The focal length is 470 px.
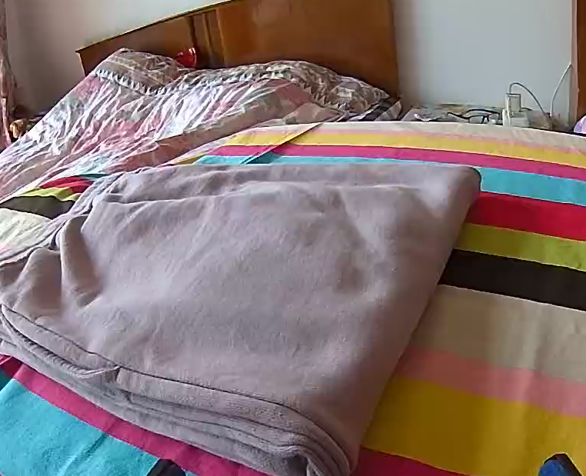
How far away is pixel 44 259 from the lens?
315 millimetres

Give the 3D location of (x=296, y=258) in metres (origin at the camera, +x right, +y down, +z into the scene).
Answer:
(0.002, 0.011, 0.261)

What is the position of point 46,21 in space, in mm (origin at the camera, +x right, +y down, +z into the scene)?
(-1340, -1218, 2122)

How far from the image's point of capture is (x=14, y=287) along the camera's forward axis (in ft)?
0.932

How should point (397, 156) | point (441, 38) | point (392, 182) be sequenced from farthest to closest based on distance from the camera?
point (441, 38)
point (397, 156)
point (392, 182)

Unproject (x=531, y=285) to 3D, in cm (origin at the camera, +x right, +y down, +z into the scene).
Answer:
(14.6, 2.5, 26.6)

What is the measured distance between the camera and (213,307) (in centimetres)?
23.5

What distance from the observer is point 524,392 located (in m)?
0.195

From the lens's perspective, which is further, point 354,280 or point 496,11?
point 496,11

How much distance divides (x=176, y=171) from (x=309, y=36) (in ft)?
4.688

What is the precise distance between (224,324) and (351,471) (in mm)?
91

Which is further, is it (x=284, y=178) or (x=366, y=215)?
(x=284, y=178)

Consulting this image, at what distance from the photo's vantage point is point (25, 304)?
0.265 metres

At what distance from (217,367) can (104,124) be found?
1674 mm

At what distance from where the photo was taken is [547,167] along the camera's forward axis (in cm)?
43.2

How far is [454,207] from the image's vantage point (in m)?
0.313

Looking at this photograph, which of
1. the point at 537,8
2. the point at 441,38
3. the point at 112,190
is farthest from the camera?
the point at 441,38

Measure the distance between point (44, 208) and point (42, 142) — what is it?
131.6cm

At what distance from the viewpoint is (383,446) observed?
0.614 feet

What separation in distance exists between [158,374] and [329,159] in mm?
371

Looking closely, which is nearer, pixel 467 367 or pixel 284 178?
pixel 467 367

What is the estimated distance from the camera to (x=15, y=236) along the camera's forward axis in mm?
485

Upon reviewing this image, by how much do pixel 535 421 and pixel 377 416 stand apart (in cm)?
7.3
